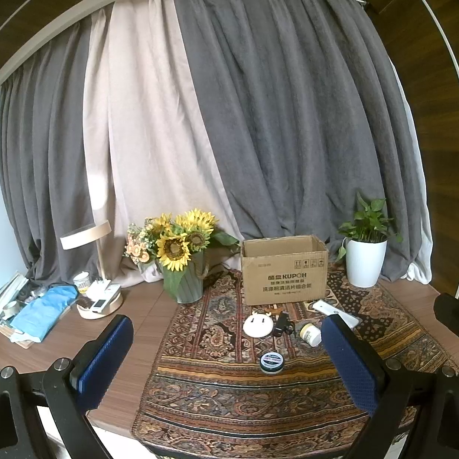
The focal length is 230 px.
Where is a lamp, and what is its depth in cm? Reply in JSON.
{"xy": [90, 234], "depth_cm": 56.9}
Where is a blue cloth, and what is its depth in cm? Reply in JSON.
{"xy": [40, 314], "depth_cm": 60.5}
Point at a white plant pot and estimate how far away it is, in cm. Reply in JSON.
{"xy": [364, 257], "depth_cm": 57.5}
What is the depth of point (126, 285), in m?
0.84
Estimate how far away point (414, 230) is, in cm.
52.7
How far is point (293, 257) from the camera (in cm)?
55.8
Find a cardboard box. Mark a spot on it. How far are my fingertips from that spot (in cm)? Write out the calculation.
Where the fingertips would meet: pixel (226, 311), depth: about 13.1 cm
Cardboard box: pixel (282, 269), depth: about 57.3 cm
Ahead = object depth - fingertip depth = 57.3 - 13.1 = 44.2 cm
Right of the fingertips: about 14.3 cm
Down from the fingertips: about 1.1 cm
Distance = sqrt(ahead^2 + right^2 + down^2) = sqrt(44.2^2 + 14.3^2 + 1.1^2) = 46.5 cm
